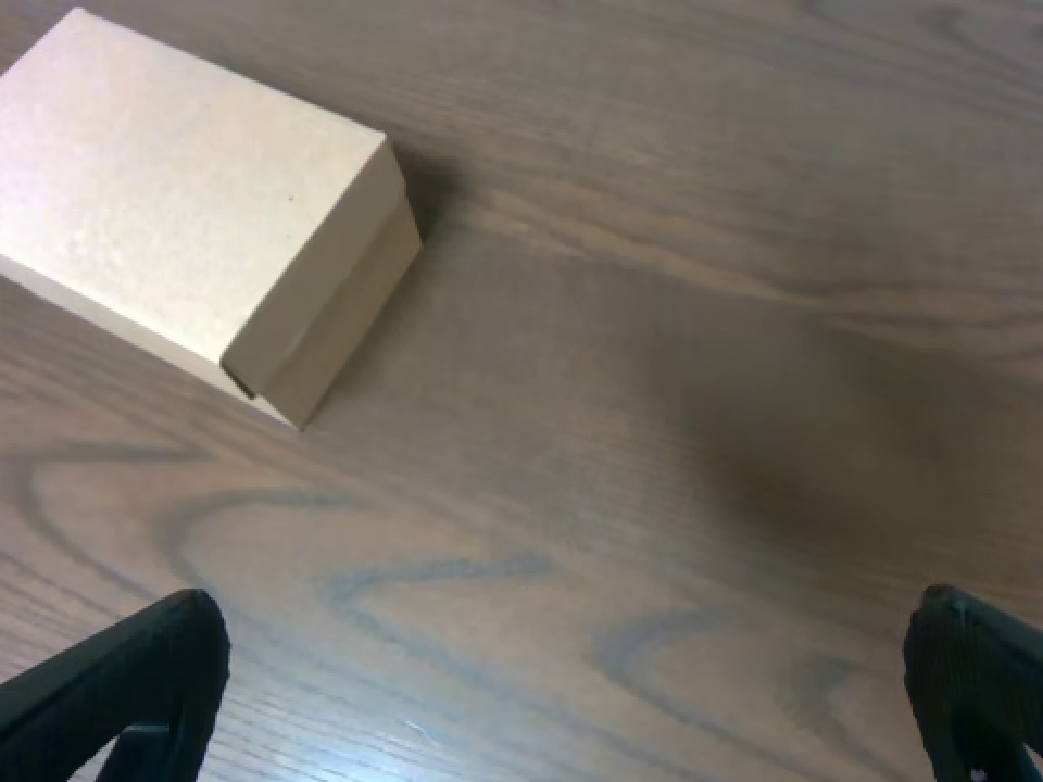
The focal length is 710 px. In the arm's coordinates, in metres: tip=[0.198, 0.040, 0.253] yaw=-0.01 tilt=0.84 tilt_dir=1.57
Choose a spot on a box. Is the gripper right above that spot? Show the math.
Box: pixel (153, 187)
Spot straight below the gripper: (565, 683)
Gap right in the picture ≈ -0.189 m
Gap up in the picture ≈ 0.204 m
Picture right, in the arm's axes = (cos(yaw), sin(yaw)) = (cos(-0.01), sin(-0.01)) = (1.000, -0.010)
Picture up, in the arm's axes = (-sin(yaw), cos(yaw)) = (0.010, 1.000)
Move = gap right * picture right + gap up * picture up = -0.189 * (1.000, -0.010) + 0.204 * (0.010, 1.000) = (-0.187, 0.206) m
Target = tip + move = (0.198, 0.040) + (-0.187, 0.206) = (0.011, 0.246) m
Distance to move = sqrt((-0.187)^2 + 0.206^2) = 0.278 m
Lined up (within 0.02 m)? 0.278 >= 0.02, so no
